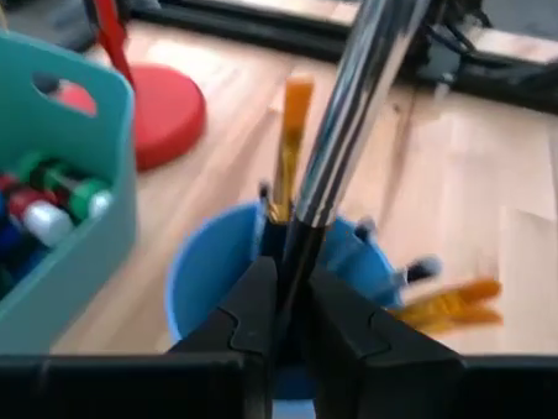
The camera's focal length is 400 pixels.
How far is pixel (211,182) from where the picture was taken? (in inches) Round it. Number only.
14
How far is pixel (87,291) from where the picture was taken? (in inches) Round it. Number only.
10
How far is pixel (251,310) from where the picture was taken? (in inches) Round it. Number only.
3
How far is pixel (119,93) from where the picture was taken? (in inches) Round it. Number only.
9
